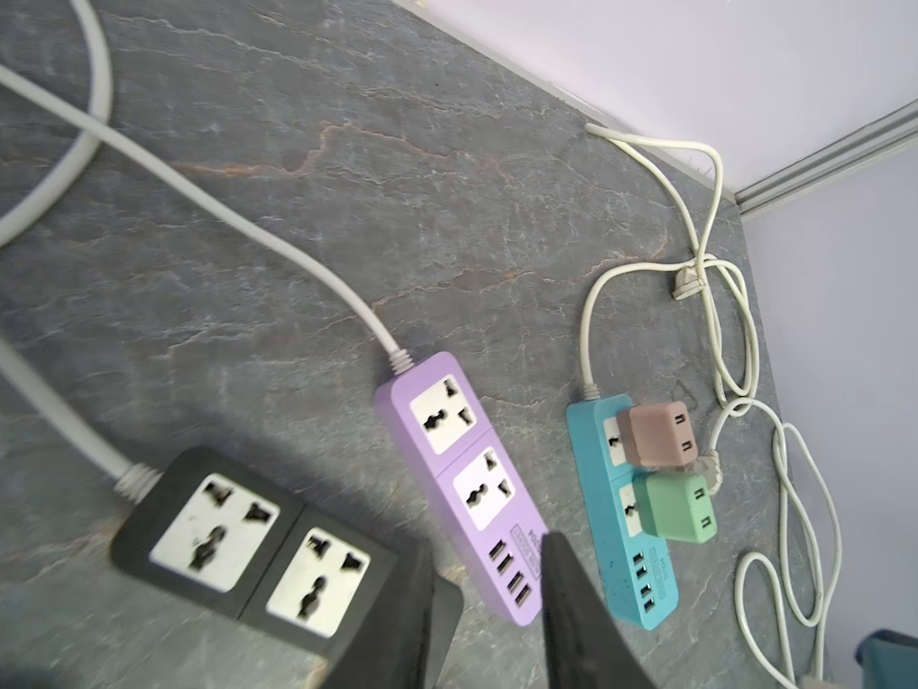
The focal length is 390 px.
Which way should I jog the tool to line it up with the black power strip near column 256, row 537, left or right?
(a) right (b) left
(b)
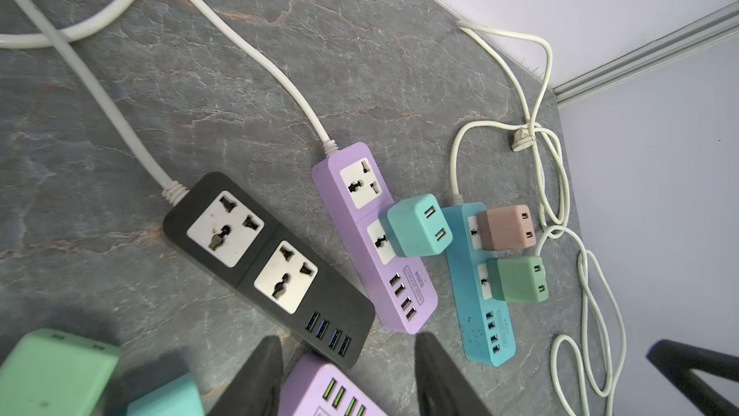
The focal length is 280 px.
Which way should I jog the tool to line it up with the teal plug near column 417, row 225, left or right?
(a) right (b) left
(a)
